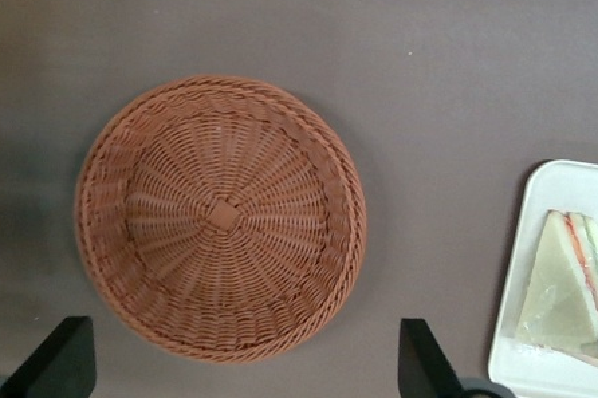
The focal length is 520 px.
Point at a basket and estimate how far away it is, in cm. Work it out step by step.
Position in the image: (221, 205)
Edges: (77, 219), (365, 219)
Size in the image = 365 − 77 = 288 px
True size ≈ 29.3 cm
Distance from the camera = focal length × true size ÷ size in the image = 520 × 29.3 ÷ 288 = 52.9 cm
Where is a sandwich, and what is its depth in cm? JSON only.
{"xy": [570, 312], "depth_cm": 53.1}
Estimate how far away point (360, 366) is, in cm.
58.3
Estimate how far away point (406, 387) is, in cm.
13.5
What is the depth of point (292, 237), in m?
0.558
